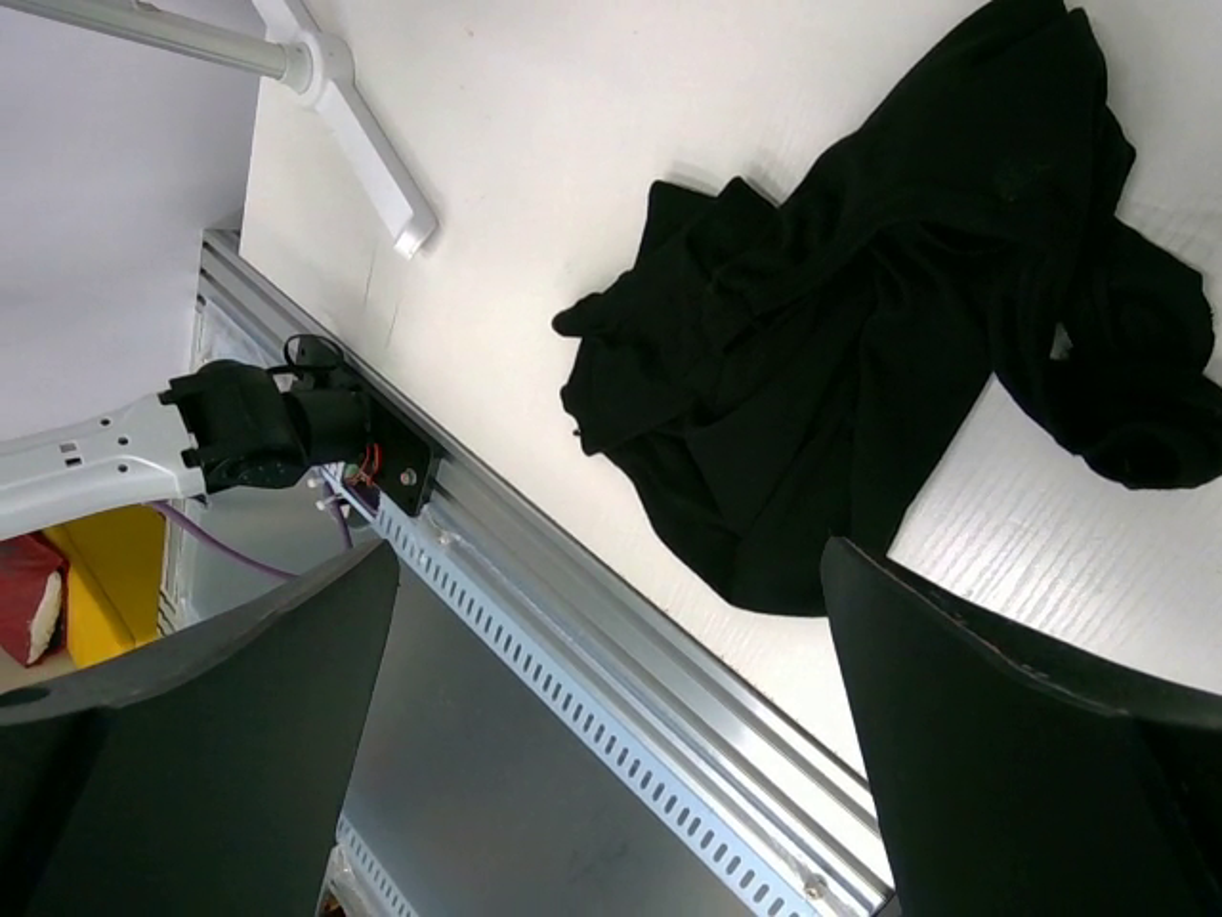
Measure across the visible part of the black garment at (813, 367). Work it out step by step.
Real span ~ 28.0 cm
Edge pixels: (608, 458), (1131, 228)
Span in the image = sqrt((1131 - 608)**2 + (458 - 228)**2) = 571 px
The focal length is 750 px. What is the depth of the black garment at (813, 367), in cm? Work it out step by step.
Distance = focal length * real span / span in the image = 750 * 28.0 / 571 = 36.8 cm
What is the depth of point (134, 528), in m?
2.771
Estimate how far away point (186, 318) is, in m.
0.801
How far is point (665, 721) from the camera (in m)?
0.480
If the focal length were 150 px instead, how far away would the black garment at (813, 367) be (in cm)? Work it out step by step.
Distance = focal length * real span / span in the image = 150 * 28.0 / 571 = 7.4 cm
